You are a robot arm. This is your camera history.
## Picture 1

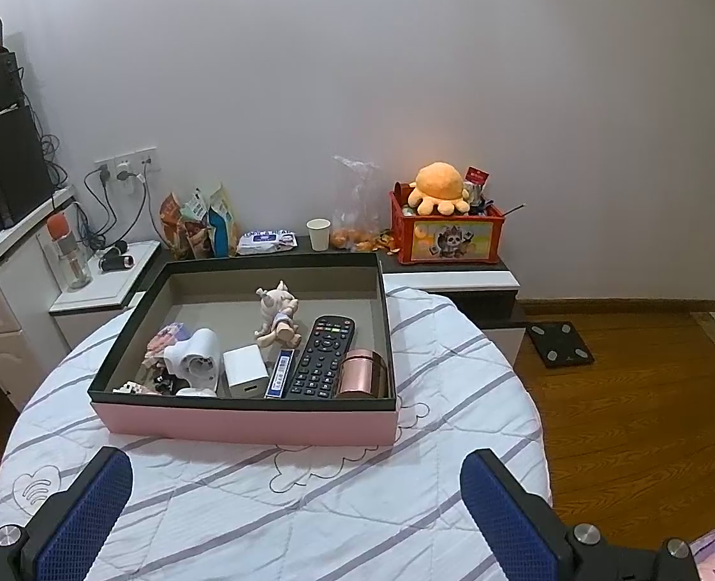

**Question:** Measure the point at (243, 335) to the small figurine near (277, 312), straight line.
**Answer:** roughly 5.9cm

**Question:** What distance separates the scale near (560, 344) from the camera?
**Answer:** Around 148.4cm.

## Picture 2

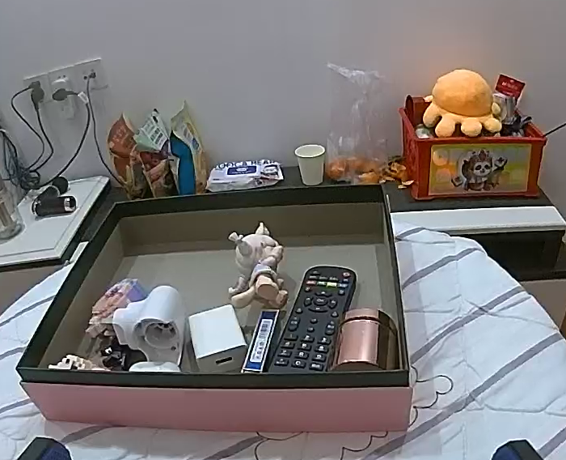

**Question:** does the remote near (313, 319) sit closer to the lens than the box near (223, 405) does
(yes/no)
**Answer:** no

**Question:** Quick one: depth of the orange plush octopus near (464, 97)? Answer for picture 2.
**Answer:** Close to 107.2cm.

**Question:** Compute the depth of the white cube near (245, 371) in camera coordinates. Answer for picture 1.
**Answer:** It's about 36.4cm away.

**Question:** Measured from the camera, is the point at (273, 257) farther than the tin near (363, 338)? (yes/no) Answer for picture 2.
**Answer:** yes

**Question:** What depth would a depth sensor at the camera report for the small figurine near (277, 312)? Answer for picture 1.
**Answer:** Estimated at 41.7cm.

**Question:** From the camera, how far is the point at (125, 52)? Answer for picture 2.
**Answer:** 122.4cm.

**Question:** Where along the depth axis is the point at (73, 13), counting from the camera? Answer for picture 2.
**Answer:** Looks like 116.1cm.

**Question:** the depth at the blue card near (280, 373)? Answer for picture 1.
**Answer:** Estimated at 36.4cm.

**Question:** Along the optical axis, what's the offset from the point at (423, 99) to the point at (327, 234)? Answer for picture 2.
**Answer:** -69.2cm, approximately.

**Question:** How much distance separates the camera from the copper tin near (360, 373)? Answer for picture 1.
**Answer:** Depth: 33.5cm.

